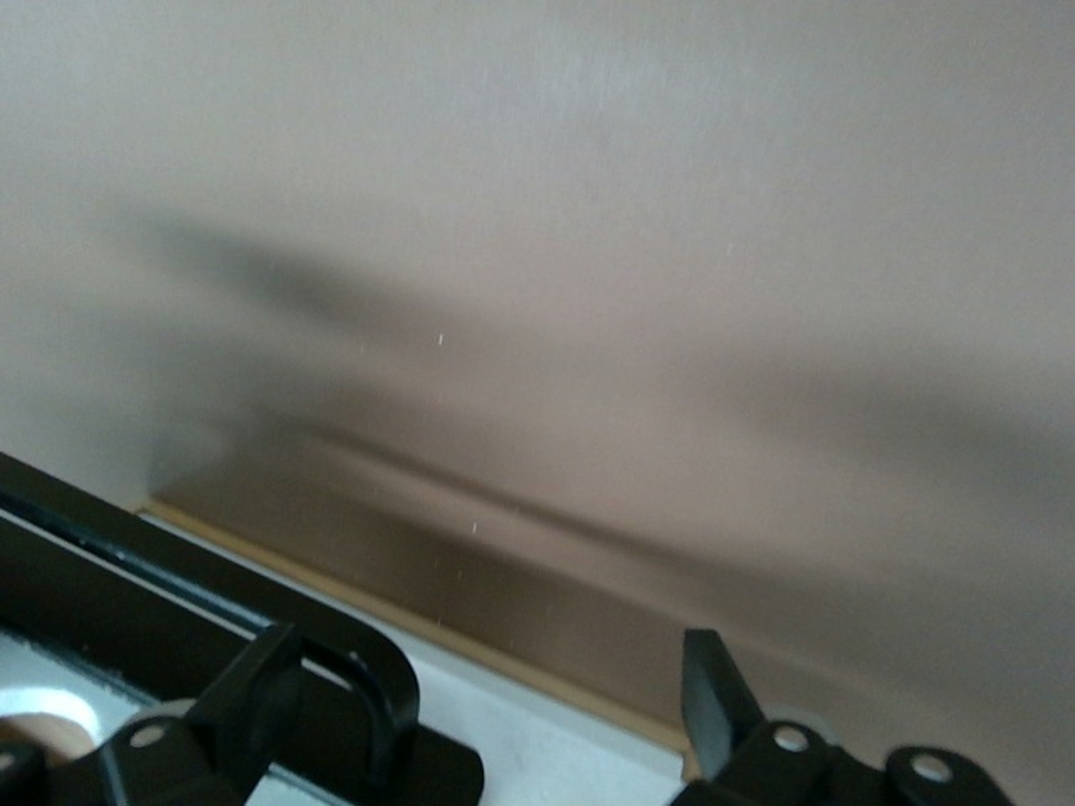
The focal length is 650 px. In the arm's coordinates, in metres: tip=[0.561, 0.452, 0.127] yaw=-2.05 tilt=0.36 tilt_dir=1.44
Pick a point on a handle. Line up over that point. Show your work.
Handle: pixel (378, 689)
Going straight down, the gripper lands at: (612, 477)
Error right in the image ≈ -0.031 m
Error up in the image ≈ -0.015 m
Image right, in the arm's axes = (cos(yaw), sin(yaw)) = (cos(-2.05), sin(-2.05)) = (-0.461, -0.887)
Image up, in the arm's axes = (-sin(yaw), cos(yaw)) = (0.887, -0.461)
Move = error right · image right + error up · image up = -0.031 · (-0.461, -0.887) + (-0.015) · (0.887, -0.461) = (0.001, 0.034) m
Goal = tip + move = (0.561, 0.452) + (0.001, 0.034) = (0.562, 0.486) m
Length of the move = √(0.001² + 0.034²) = 0.034 m
Lined up before moving (within 0.02 m)? 0.034 ≥ 0.02, so no
